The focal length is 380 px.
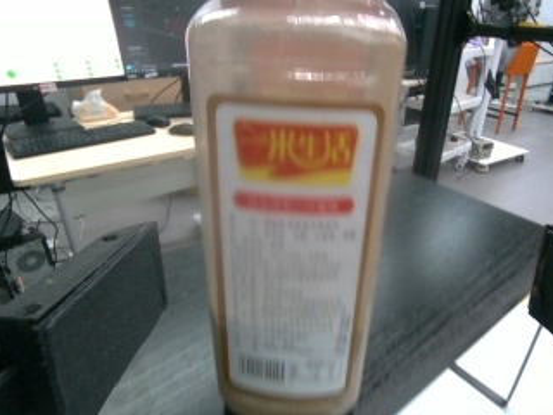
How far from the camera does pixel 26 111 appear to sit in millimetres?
1373

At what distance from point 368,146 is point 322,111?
19 mm

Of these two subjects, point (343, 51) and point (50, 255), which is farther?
point (50, 255)

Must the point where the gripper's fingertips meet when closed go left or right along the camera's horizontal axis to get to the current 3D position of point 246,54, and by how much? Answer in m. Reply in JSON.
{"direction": "left", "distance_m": 0.029}

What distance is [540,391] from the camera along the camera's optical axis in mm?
417

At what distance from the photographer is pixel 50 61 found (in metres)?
1.279

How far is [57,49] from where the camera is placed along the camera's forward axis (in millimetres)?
1280

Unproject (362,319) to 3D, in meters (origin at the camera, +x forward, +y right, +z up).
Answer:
(0.152, 0.035, -0.046)

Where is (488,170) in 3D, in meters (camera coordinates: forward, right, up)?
(2.642, 1.567, 0.276)

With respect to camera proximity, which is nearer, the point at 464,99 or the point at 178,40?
the point at 178,40

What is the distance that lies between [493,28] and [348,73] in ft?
4.272

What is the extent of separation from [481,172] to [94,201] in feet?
8.066

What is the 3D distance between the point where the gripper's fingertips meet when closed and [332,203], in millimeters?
16

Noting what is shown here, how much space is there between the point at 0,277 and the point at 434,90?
1615mm

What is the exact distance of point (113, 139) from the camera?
1314mm

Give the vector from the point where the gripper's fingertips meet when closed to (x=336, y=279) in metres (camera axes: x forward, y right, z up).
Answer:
(0.027, 0.003, -0.020)

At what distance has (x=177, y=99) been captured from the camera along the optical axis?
169.8cm

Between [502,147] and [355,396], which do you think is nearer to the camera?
[355,396]

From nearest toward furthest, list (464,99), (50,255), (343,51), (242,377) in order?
1. (343,51)
2. (242,377)
3. (50,255)
4. (464,99)

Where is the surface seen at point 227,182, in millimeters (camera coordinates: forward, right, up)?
(128, -16, 8)

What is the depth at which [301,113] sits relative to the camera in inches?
4.47

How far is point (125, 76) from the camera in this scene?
1421mm

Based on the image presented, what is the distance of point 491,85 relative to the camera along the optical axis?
250.0 cm

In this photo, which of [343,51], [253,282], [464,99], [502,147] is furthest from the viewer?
[502,147]

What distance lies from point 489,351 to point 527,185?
2.435 meters

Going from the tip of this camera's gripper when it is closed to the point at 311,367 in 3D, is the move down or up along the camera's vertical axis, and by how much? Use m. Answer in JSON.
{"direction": "down", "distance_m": 0.060}

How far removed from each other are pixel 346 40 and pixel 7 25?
145.0 centimetres
